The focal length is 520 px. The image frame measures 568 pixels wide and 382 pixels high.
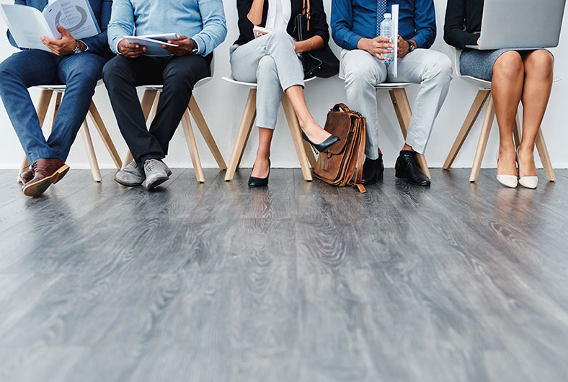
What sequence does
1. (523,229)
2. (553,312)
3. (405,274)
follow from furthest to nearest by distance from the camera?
(523,229) → (405,274) → (553,312)

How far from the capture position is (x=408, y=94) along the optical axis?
258 cm

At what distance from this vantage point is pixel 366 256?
3.60 ft

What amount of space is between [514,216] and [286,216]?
640mm

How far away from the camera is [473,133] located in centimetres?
260

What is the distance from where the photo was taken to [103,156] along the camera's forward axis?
8.66ft

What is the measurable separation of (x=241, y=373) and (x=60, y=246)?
0.72 m

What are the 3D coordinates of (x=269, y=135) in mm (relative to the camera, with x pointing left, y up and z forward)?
(58, 217, 2043)

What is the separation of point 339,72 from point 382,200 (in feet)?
2.73

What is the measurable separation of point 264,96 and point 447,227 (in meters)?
0.94

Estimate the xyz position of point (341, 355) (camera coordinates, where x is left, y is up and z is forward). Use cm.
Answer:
(-7, -21, 68)

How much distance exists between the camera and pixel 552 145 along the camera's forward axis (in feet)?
8.54

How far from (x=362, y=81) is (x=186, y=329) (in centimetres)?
150

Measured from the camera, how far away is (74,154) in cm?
264

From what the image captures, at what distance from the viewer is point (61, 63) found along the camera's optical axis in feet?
6.75

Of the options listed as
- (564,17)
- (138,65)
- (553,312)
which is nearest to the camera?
(553,312)

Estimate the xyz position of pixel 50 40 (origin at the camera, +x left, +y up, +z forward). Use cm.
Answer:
(88, 57, 195)

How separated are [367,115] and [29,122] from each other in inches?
49.5

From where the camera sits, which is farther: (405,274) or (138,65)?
(138,65)

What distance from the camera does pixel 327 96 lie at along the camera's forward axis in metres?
2.58

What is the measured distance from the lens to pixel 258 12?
2225 mm

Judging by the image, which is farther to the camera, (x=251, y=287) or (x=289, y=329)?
(x=251, y=287)

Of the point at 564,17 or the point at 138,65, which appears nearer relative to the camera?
the point at 138,65
